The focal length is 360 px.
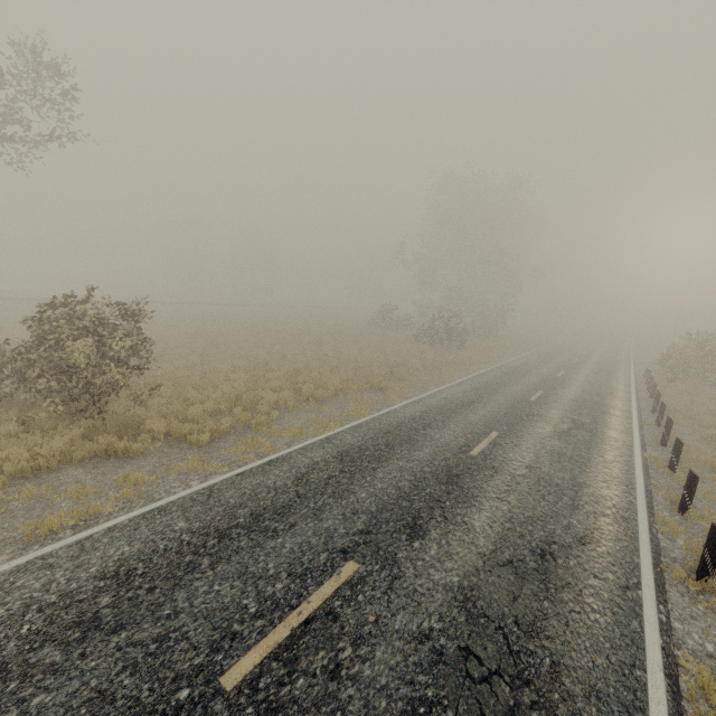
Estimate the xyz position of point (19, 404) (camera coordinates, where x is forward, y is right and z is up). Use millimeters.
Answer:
(10703, -10118, -1388)

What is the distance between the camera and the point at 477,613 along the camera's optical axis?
4758mm

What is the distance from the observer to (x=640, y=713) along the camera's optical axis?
384cm

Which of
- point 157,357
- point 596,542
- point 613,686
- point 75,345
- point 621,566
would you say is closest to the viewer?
point 613,686

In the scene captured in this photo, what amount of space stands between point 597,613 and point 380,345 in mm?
22642

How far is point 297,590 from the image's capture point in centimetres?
483

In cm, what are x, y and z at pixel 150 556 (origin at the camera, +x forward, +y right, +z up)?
(524, -304, -291)

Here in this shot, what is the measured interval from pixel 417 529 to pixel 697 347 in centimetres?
2670

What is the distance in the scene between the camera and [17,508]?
249 inches

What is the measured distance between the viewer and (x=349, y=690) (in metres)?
3.69

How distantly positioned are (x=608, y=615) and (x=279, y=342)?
73.1ft

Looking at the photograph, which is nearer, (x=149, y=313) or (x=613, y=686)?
(x=613, y=686)

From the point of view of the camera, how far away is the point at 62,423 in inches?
357

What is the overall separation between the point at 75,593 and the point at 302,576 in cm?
285

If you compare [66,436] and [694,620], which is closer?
[694,620]

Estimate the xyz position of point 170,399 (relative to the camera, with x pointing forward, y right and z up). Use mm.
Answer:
(12523, -6555, -1468)

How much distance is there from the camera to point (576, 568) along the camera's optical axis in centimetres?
580

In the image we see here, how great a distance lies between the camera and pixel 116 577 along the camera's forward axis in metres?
4.82

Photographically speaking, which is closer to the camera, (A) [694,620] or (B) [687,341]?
(A) [694,620]

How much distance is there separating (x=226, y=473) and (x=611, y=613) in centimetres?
707

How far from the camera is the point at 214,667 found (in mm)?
3785

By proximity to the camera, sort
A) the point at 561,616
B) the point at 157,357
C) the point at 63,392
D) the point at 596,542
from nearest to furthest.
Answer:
the point at 561,616 < the point at 596,542 < the point at 63,392 < the point at 157,357
